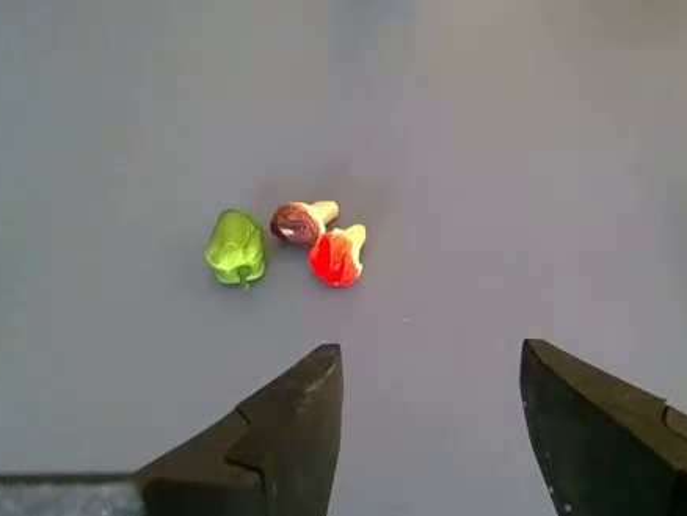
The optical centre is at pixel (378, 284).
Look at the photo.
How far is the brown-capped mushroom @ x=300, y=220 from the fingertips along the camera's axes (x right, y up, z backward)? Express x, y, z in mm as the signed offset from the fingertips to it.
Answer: (-48, 48, -140)
